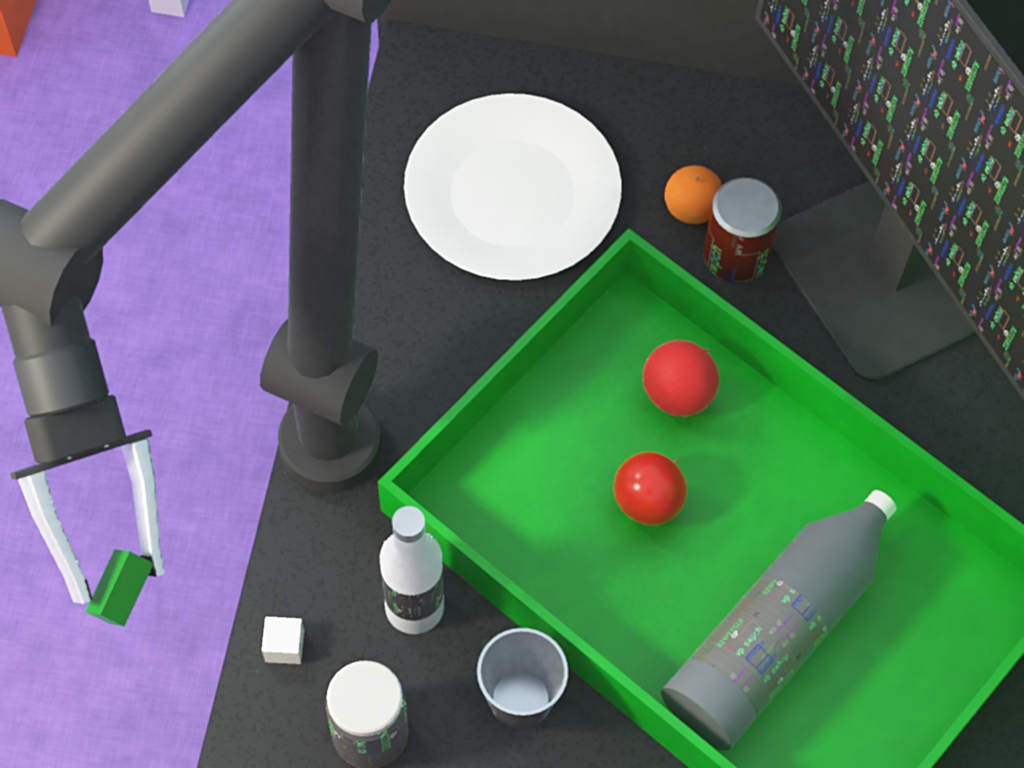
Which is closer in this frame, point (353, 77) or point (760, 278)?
point (353, 77)

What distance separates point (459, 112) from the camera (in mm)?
2382

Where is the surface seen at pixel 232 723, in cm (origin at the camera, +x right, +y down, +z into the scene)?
(-28.0, 34.0, 208.2)

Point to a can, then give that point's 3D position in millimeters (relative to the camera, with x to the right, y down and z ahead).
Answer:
[741,230], at (245, -164, 2216)

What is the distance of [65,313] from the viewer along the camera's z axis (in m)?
1.691

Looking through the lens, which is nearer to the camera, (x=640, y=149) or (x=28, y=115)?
(x=640, y=149)

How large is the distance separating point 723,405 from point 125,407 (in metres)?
1.080

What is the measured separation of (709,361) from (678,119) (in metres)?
0.358

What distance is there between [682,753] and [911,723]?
238 mm

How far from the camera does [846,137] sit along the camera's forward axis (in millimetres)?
2218

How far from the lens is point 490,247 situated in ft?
7.614

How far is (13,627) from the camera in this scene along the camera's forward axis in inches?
111.74

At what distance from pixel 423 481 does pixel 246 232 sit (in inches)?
40.27

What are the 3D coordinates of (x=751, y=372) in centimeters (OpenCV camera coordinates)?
(26.1, -1.3, 226.1)

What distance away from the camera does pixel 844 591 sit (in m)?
2.074

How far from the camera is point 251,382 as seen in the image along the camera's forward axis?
3008mm

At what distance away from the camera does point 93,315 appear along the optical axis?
3051mm

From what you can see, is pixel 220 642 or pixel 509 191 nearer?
pixel 509 191

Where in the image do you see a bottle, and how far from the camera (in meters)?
[778, 624], 2.043 meters
